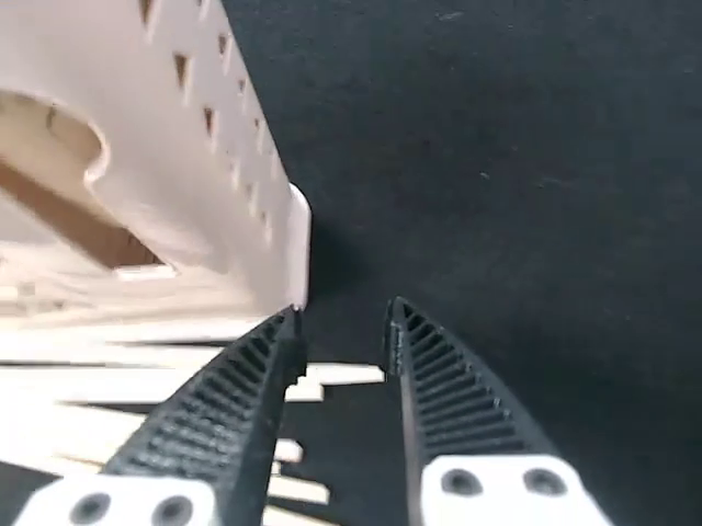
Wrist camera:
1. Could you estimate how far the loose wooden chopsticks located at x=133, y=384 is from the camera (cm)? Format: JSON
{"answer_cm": 19.9}
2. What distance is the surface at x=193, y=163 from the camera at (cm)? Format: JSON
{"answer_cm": 11.9}
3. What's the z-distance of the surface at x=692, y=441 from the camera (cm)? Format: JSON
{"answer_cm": 15.6}
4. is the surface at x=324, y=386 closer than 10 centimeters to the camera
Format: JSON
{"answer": false}
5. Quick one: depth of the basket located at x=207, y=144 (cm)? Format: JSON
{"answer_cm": 12.2}
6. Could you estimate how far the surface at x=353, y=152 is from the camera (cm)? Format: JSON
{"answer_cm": 23.1}
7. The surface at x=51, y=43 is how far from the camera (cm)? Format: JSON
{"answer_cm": 8.2}
